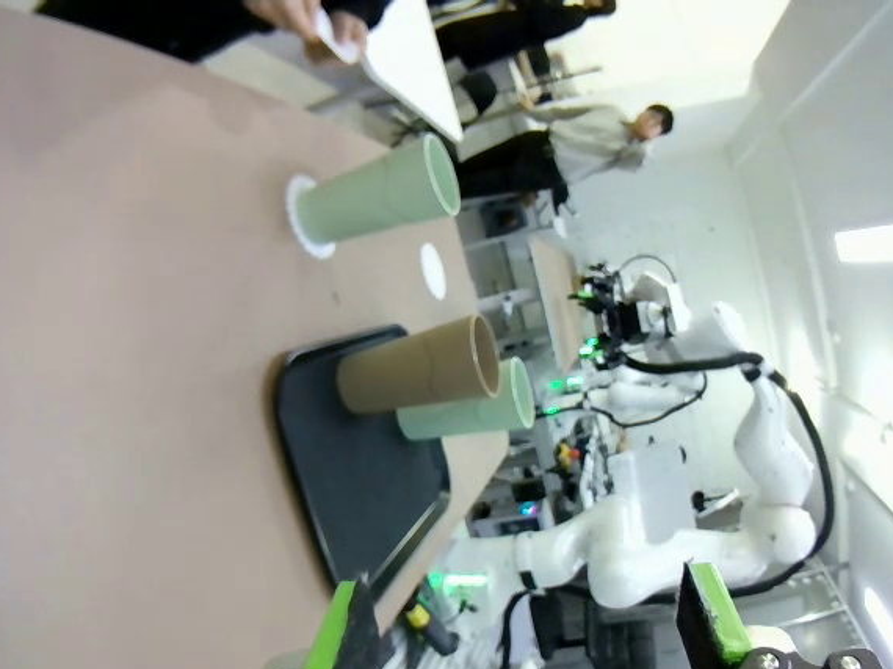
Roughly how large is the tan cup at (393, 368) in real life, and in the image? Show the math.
Real size ~ 17.2 cm
Edges: (337, 376), (497, 354)
Size in pixels = sqrt((497 - 337)**2 + (376 - 354)**2) = 162 px
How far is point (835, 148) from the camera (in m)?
2.877
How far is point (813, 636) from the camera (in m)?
3.364
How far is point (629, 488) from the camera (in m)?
2.630
